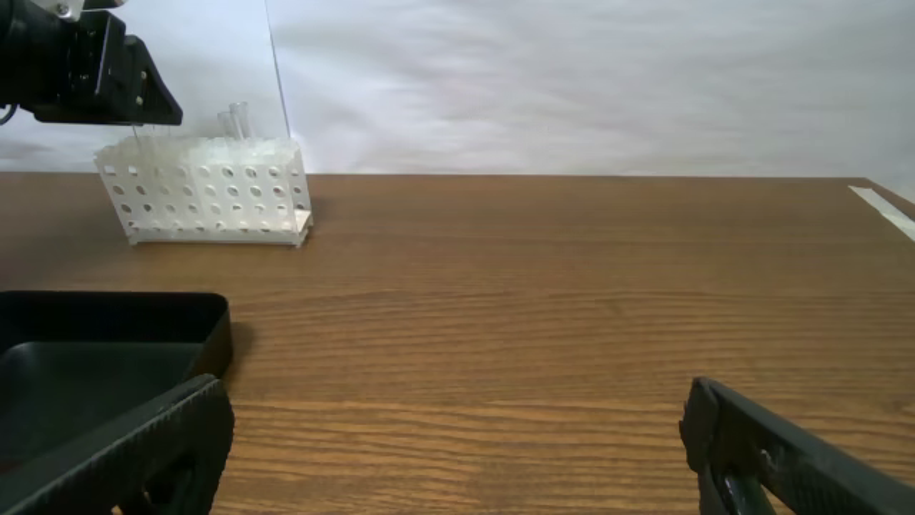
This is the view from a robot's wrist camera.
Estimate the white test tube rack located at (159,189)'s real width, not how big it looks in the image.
About 10.0 cm.
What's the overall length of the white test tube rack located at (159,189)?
About 19.0 cm.
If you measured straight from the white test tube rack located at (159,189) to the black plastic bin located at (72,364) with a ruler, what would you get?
About 18.3 cm.
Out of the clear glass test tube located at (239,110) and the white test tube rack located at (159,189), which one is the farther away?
The clear glass test tube.
